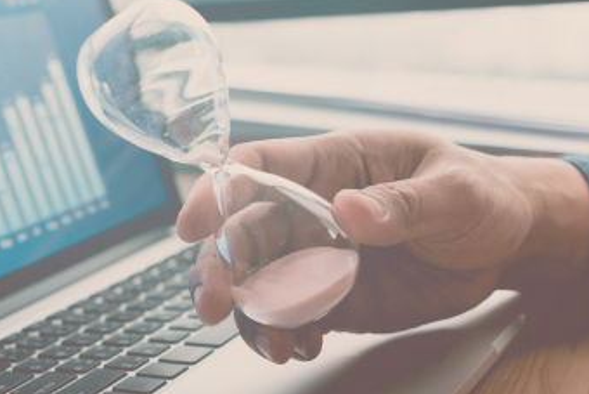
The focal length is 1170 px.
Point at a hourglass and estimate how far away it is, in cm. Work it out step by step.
Location: (193, 129)
Opposite edges: (113, 18), (324, 313)
Size in the image = √((324 - 113)² + (313 - 18)²) = 363 px
Physical size ≈ 14.2 cm
Depth = focal length × physical size / size in the image = 1170 × 14.2 / 363 = 45.8 cm
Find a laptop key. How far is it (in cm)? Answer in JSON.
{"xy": [85, 387], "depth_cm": 48.8}
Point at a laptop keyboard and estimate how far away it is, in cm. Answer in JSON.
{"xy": [96, 348], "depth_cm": 53.5}
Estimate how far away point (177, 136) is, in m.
0.465
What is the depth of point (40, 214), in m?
0.639
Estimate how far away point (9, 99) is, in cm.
62.9
